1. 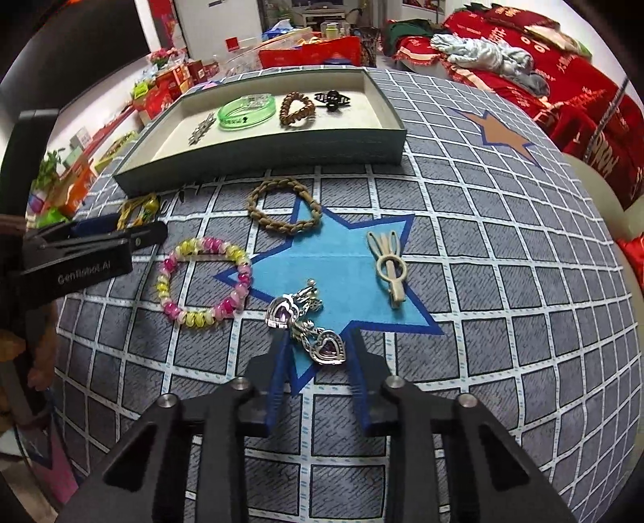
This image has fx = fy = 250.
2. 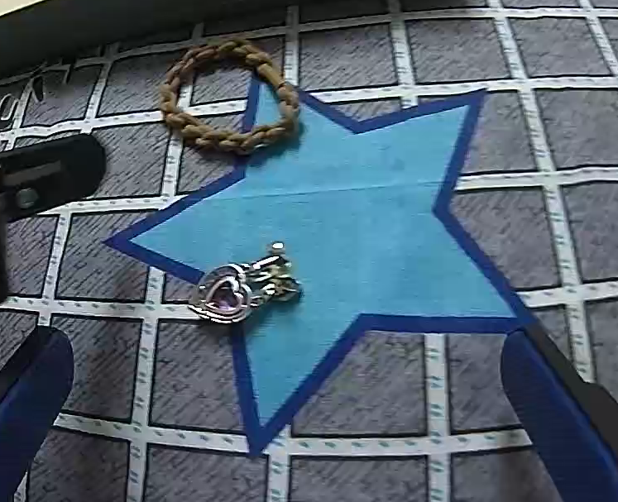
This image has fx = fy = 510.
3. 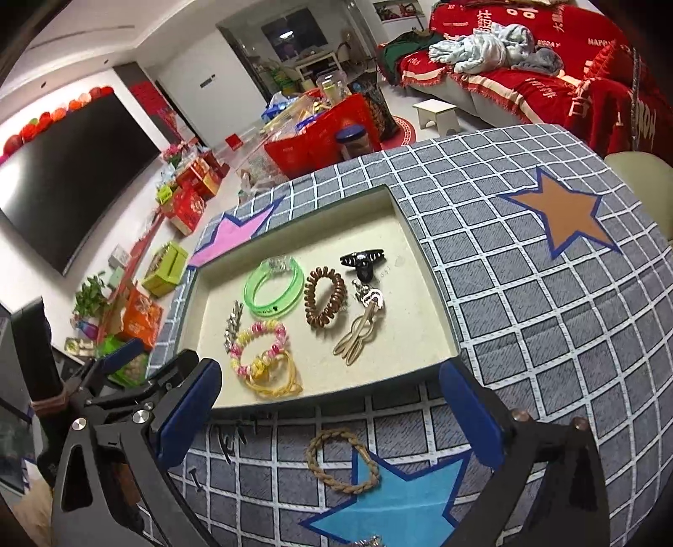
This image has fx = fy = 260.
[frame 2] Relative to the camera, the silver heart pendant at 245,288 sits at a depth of 14.8 cm.
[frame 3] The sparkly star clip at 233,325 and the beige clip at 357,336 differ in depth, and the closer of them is the beige clip.
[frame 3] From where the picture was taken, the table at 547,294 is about 16.2 cm away.
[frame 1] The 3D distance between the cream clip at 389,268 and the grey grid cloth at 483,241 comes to 8.3 cm.
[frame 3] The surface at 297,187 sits 42.5 cm from the camera.
